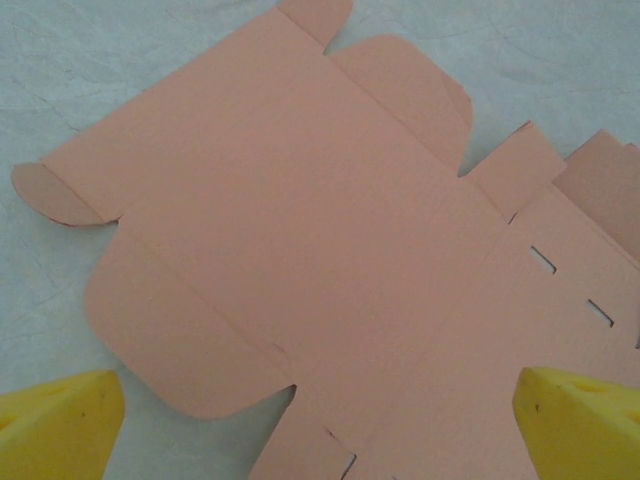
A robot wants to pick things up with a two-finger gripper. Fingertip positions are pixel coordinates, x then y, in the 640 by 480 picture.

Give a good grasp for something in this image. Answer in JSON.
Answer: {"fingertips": [[474, 138], [547, 209]]}

